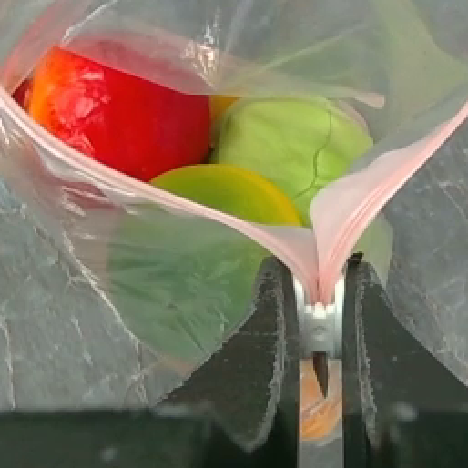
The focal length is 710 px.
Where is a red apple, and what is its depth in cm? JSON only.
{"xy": [146, 128], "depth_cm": 28.1}
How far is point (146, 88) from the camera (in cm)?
28.2
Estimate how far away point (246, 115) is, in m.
0.289
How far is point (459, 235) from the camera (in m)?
0.505
